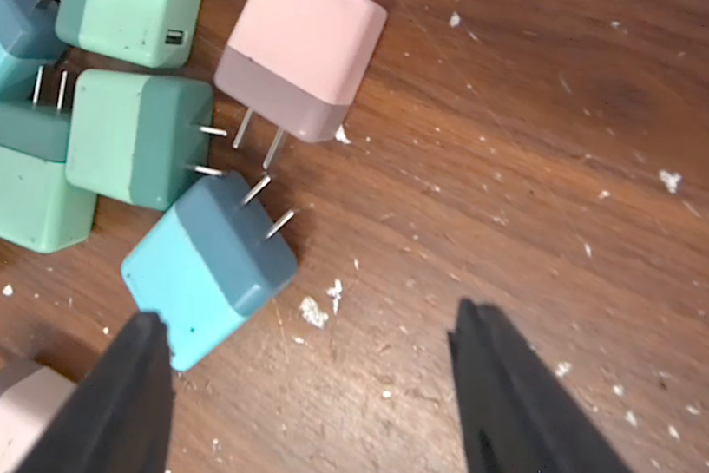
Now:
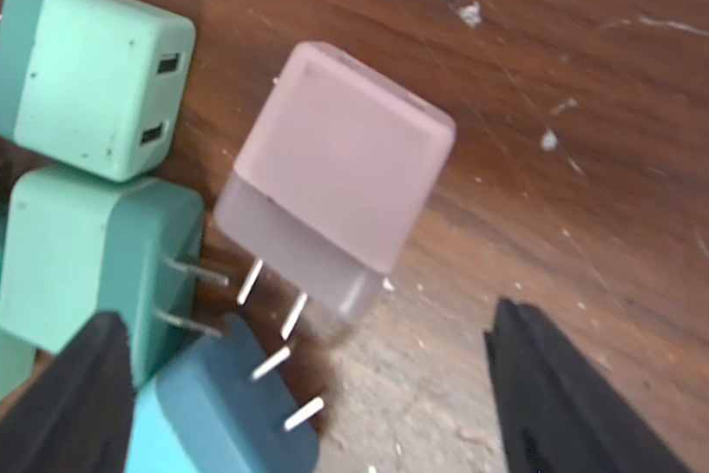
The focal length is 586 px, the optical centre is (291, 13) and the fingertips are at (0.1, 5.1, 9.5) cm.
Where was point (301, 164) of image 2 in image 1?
[272, 35]
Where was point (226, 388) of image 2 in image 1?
[225, 208]
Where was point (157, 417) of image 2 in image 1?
[177, 228]
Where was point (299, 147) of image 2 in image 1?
[271, 24]
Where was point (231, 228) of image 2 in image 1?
[226, 85]
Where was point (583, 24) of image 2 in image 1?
out of view
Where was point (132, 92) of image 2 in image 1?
[159, 0]
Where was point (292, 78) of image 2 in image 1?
out of view
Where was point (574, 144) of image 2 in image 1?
[472, 20]
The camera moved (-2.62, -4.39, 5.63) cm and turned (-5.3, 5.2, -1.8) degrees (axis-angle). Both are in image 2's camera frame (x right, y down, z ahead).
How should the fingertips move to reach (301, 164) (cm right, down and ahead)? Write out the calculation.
Match in image 1: (272, 35)
Lens distortion: small
With the camera's turn undone = (272, 35) rotated by (5.3, -5.2, 1.8) degrees = (219, -21)
Disparity in y = -21 - 164 = -185 px
Pixels from centre = -21 - 13 = -34 px
Depth = (focal length × move down - pixels from centre × move ahead) / disparity = (586 × (-4.39) - (-34) × 5.63) / (-185) = (-2572.54 - (-191.42)) / (-185) = -2381.12 / (-185) = 12.9 cm
Right of the camera ≈ 0.2 cm
Down from the camera ≈ 3.1 cm
Offset = (right, down, depth) - fingertips = (0.2, 3.1, 12.9) - (0.1, 5.1, 9.5) = (0.1, -2.0, 3.4) cm
Between the fingers? no
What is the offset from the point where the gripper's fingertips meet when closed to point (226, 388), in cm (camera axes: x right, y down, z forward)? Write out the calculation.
Match in image 1: (225, 208)
Lens distortion: small
With the camera's turn undone = (225, 208) rotated by (5.3, -5.2, 1.8) degrees = (168, 149)
Disparity in y = 149 - 388 = -239 px
Pixels from centre = 149 - 13 = 136 px
Depth = (focal length × move down - pixels from centre × move ahead) / disparity = (586 × (-4.39) - 136 × 5.63) / (-239) = (-2572.54 - 765.68) / (-239) = -3338.22 / (-239) = 14.0 cm
Right of the camera ≈ -1.6 cm
Down from the camera ≈ 8.4 cm
Offset = (right, down, depth) - fingertips = (-1.6, 8.4, 14.0) - (0.1, 5.1, 9.5) = (-1.7, 3.3, 4.5) cm
Between the fingers? no
